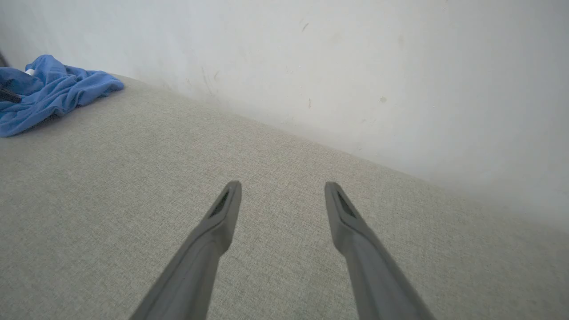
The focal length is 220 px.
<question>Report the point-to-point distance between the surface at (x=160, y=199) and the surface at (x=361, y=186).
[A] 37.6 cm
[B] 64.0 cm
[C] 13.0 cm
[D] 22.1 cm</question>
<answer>D</answer>
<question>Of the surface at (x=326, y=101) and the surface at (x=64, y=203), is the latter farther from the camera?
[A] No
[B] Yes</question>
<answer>A</answer>
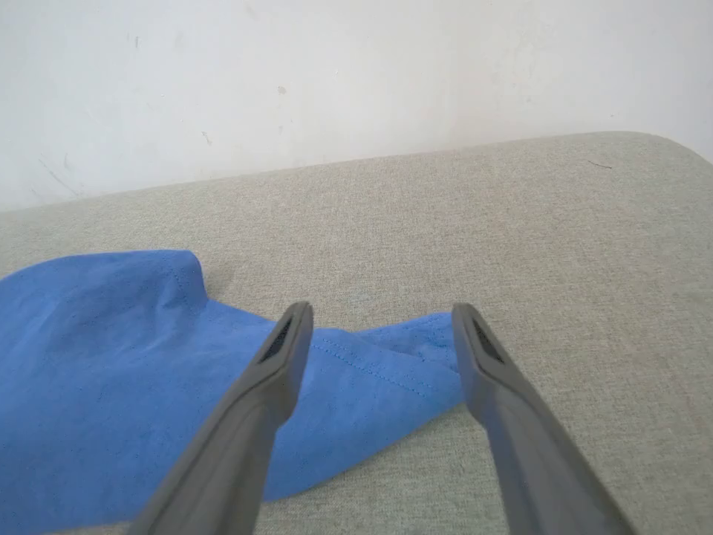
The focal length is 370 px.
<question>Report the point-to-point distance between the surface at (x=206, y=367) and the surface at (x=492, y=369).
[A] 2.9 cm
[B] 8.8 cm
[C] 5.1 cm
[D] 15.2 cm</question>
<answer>D</answer>
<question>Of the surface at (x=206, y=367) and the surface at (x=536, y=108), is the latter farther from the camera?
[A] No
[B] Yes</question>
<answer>B</answer>
